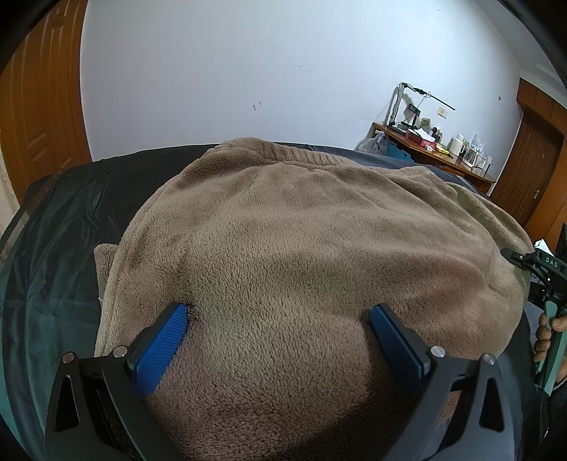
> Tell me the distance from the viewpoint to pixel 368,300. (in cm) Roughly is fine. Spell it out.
Eleven centimetres.
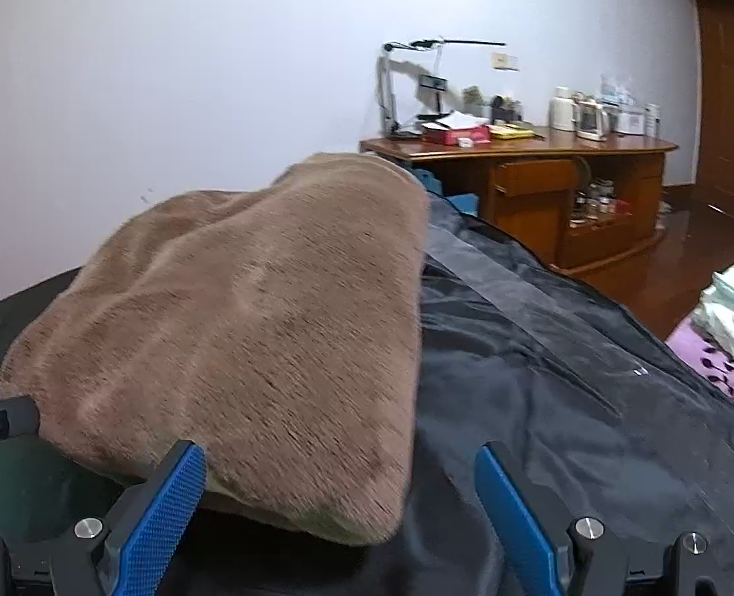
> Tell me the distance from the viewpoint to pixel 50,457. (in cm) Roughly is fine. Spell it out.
Twenty-one centimetres.
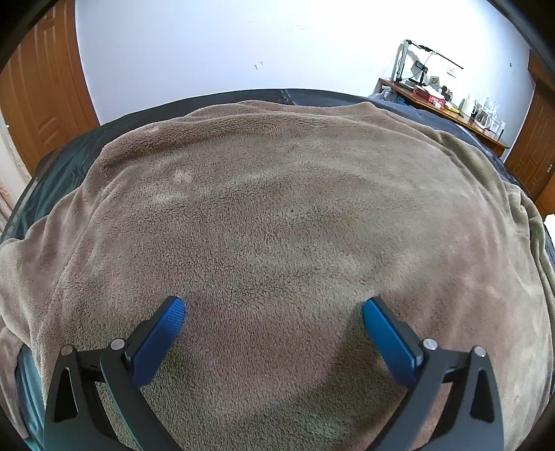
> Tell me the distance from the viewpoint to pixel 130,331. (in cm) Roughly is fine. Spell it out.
Ten centimetres.
